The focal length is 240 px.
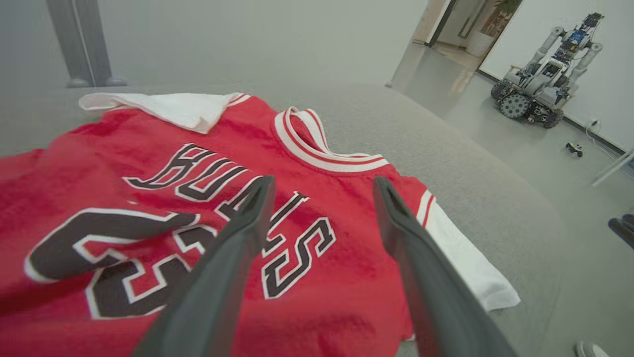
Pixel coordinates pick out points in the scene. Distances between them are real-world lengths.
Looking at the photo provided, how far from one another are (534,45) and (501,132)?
1957 mm

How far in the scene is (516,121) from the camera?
2.265 metres

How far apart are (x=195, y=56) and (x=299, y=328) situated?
64.5 centimetres

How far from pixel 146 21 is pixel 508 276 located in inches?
28.97

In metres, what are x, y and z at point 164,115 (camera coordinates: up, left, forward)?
(0.050, 0.142, 0.221)

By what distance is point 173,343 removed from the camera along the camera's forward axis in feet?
0.162

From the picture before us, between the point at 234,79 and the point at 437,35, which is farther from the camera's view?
the point at 437,35

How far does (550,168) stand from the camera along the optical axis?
169.5cm

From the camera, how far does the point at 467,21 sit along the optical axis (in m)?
3.714

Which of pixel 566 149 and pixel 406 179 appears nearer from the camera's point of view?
pixel 406 179

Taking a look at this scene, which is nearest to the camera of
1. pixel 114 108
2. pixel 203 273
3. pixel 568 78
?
pixel 203 273

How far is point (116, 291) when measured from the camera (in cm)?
13.1

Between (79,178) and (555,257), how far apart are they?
0.508m

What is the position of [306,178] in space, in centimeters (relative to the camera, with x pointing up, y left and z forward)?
(-0.8, 1.1, 23.7)

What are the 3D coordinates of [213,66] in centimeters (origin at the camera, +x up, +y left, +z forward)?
(26.7, 26.8, 61.5)

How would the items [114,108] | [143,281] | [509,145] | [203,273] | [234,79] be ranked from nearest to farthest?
[203,273], [143,281], [114,108], [234,79], [509,145]

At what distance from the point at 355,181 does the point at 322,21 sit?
2.074 feet

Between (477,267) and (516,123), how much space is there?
8.890 feet

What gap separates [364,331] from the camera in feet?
0.443

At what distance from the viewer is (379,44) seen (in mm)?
884

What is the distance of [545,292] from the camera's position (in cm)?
26.2

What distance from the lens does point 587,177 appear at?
5.821 ft

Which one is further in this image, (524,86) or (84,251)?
(524,86)
